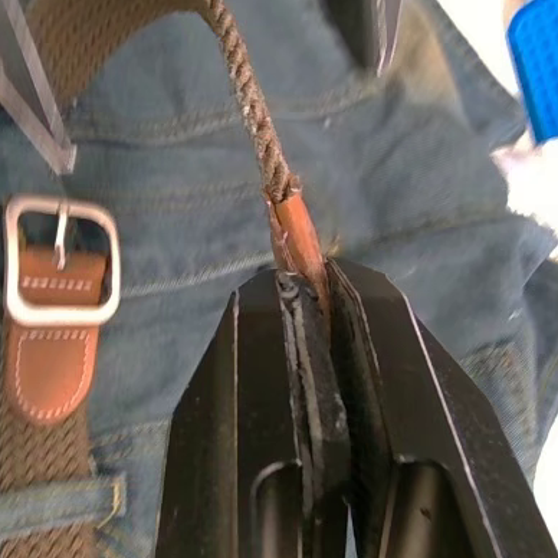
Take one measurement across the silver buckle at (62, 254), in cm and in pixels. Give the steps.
True size ≈ 4.0 cm
Opposite edges: (62, 199), (62, 325)
Size in pixels = 325 - 199 = 126 px
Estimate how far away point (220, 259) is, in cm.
22.6
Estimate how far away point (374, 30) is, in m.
0.11
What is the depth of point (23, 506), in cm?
15.6
